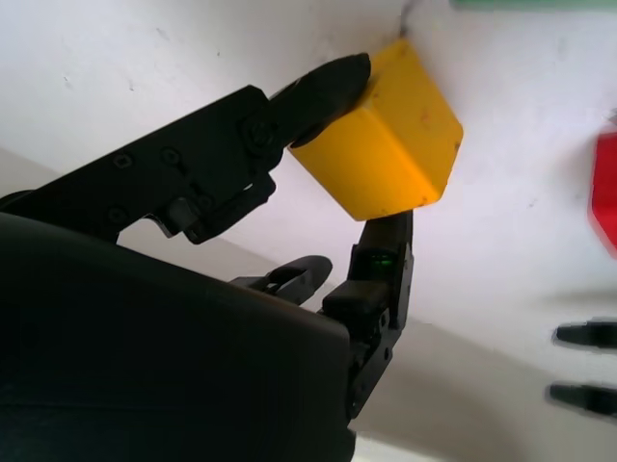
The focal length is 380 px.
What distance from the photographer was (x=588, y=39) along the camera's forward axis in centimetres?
14.1

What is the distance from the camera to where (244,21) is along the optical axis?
0.19 m

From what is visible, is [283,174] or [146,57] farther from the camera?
[283,174]

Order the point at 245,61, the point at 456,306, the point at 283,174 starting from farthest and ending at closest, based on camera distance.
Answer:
the point at 456,306
the point at 283,174
the point at 245,61

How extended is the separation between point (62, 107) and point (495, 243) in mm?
433

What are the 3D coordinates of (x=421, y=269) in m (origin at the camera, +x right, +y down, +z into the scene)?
(0.130, 0.047, 0.468)

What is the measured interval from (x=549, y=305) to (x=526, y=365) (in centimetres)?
51.6

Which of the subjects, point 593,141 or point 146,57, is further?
point 146,57

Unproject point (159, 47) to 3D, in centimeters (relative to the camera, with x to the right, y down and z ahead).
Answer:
(-9.8, -11.5, 23.4)

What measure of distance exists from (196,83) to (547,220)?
10.35 inches

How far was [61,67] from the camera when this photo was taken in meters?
0.30

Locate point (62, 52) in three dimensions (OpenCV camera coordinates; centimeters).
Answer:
(-19.0, -13.4, 28.0)

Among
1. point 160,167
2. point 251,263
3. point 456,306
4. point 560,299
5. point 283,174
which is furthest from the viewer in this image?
point 251,263

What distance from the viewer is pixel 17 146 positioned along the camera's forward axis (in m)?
0.57

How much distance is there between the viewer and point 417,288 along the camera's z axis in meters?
0.56

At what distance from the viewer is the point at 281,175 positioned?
1.182ft

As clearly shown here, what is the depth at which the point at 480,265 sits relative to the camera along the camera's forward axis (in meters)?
0.39

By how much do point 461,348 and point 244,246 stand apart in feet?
1.78

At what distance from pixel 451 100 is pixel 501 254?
20.3 centimetres

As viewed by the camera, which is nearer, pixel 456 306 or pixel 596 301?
pixel 596 301

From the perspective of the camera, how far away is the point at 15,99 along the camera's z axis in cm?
39.8

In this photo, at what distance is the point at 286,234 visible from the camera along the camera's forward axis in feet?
1.75

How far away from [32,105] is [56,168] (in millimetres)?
252
